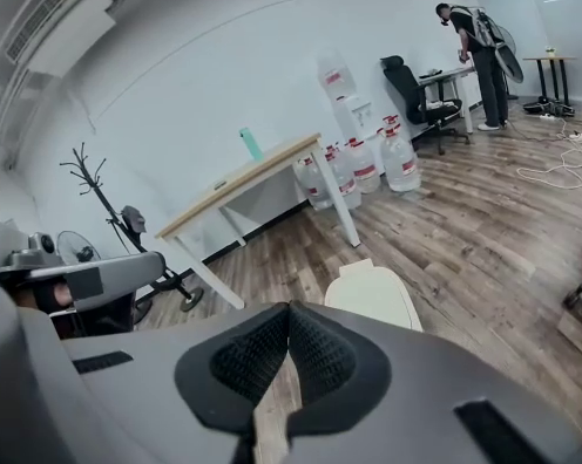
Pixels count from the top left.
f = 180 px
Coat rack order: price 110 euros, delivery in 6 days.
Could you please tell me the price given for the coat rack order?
110 euros
From the camera's point of view, is pixel column 230, row 270 more than 3 m away? Reply YES or NO.
NO
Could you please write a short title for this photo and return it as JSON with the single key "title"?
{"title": "Tilted Gripper View of a Room with a Wooden Floor"}
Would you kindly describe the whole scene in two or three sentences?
A gripper with dark, textured fingers is in the foreground of a tilted, wide-angle view of a room with white walls and a wood-look floor. A table with a wooden top and white legs stands by the wall, near a black coat rack and several large clear water jugs. In the background, a person wearing a backpack stands at a desk beside a black office chair.
What depth does the camera see the point seen at column 373, row 293 at?
0.49 m
I want to know how far pixel column 166, row 95 is from the camera.
1.31 m
